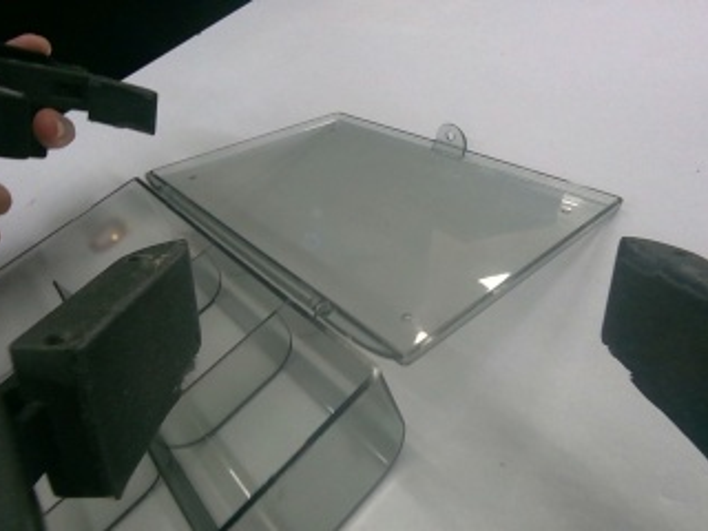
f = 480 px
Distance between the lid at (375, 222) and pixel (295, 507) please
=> 5.1 in
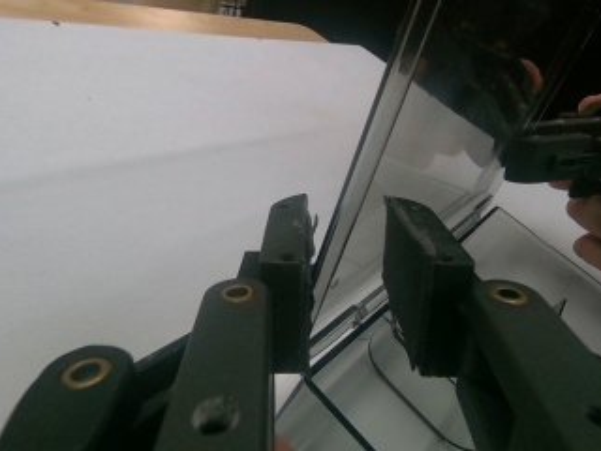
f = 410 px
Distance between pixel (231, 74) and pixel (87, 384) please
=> 12.7 in
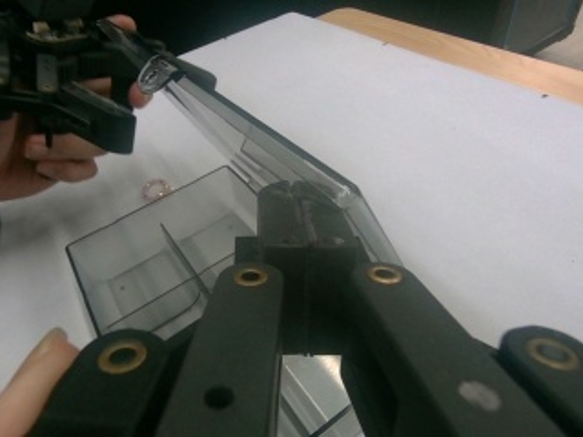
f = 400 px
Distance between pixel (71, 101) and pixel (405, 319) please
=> 7.7 in
